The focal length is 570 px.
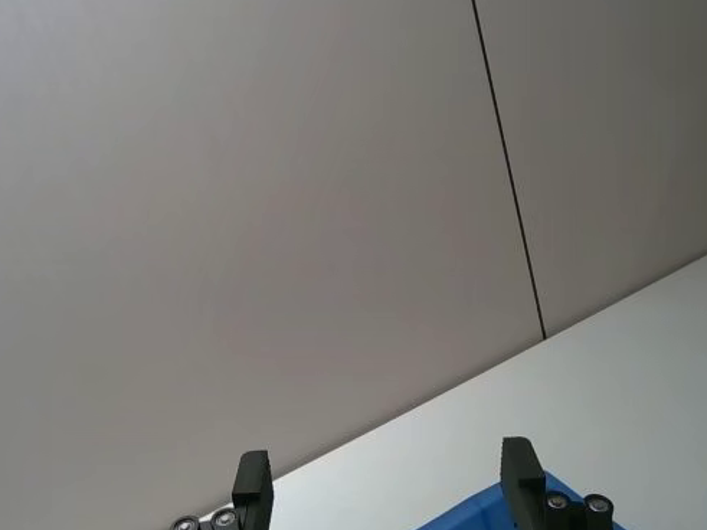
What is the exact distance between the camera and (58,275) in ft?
1.563

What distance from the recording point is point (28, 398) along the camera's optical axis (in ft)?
1.580

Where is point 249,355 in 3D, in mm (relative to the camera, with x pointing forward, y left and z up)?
(553, 101, -88)

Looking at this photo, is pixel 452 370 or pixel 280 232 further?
pixel 452 370

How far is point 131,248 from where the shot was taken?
1.625ft

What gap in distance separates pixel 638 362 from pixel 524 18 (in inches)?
15.17

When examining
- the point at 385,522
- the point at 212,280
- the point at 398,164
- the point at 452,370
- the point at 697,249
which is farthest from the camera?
the point at 697,249

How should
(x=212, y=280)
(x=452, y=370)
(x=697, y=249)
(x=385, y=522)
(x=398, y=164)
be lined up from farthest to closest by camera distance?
(x=697, y=249)
(x=452, y=370)
(x=398, y=164)
(x=212, y=280)
(x=385, y=522)

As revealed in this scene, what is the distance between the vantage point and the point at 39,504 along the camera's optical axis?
49.9 centimetres

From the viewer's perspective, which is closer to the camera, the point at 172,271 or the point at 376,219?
the point at 172,271

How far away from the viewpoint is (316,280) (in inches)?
22.27

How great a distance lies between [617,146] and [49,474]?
2.289 feet

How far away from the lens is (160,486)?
1.770ft

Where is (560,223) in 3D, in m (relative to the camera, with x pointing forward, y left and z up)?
(0.670, -0.245, 0.048)

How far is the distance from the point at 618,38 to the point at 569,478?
0.497 m

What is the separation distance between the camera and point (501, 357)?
2.202 feet

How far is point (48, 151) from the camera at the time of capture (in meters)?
0.460

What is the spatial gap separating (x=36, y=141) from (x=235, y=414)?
300 millimetres

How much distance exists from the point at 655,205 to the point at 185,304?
58.9cm

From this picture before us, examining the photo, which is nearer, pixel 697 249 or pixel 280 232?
pixel 280 232

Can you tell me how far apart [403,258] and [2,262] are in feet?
1.203

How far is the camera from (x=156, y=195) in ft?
1.629

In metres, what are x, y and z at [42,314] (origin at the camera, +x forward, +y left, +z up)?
(0.476, 0.263, -0.042)
